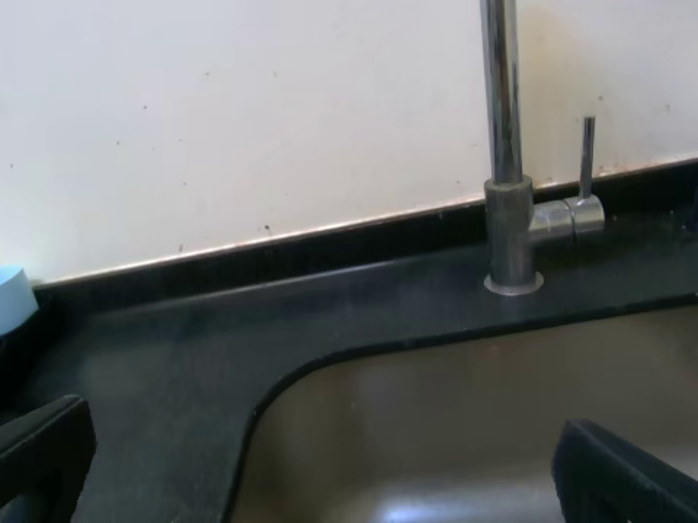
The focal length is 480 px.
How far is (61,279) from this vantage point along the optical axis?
0.519m

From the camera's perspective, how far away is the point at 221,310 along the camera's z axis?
0.487m

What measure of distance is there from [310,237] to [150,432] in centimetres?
23.5

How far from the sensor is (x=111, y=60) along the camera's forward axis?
1.415 ft

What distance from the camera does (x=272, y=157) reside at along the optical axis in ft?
1.537

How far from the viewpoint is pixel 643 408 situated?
39.1cm

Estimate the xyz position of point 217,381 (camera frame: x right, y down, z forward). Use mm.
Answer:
(-110, 100, 390)

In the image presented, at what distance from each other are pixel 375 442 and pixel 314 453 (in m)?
0.052

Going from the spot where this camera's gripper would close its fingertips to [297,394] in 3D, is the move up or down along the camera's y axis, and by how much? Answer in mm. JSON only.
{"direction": "down", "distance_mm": 67}

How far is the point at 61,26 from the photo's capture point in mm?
419

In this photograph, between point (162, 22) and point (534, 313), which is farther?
point (162, 22)

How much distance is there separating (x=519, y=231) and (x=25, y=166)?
1.579ft

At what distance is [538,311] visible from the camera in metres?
0.377

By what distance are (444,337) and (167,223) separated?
1.015 ft

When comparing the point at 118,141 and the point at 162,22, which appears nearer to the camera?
the point at 162,22

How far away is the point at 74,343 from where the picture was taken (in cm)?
48.5

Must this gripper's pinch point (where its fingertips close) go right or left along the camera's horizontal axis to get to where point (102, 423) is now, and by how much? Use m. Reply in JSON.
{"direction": "left", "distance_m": 0.193}

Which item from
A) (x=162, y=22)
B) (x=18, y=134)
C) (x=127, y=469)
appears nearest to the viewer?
(x=127, y=469)

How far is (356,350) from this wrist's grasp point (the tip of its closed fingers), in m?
0.286

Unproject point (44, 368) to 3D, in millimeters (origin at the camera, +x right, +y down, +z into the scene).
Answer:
(-300, 105, 450)

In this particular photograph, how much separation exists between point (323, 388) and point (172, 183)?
26.3 centimetres

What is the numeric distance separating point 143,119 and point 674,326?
1.603 feet

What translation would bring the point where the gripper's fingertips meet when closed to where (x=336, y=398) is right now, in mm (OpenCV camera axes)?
(-5, 74, 281)

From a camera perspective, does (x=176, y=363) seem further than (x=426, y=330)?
Yes

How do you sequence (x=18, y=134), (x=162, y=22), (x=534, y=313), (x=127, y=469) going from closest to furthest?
(x=127, y=469) → (x=534, y=313) → (x=162, y=22) → (x=18, y=134)

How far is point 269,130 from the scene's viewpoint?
45.8 centimetres

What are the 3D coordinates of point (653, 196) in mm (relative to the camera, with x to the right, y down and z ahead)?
(302, -64, 488)
